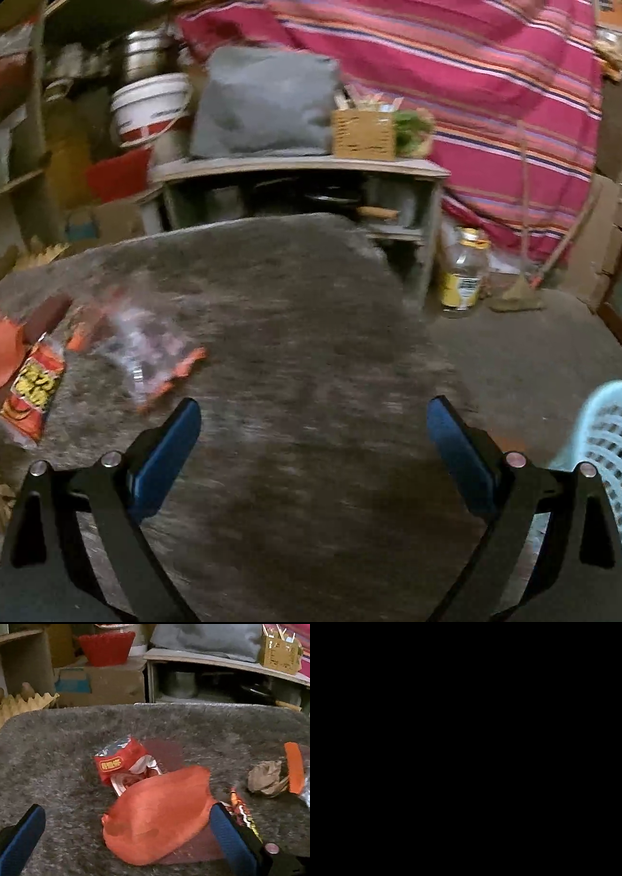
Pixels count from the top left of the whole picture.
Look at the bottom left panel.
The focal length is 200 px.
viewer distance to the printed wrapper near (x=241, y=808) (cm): 17.8
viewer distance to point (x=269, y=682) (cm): 82.9
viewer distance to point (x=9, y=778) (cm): 22.8
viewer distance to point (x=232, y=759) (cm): 28.2
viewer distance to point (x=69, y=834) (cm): 17.7
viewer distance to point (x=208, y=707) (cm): 40.4
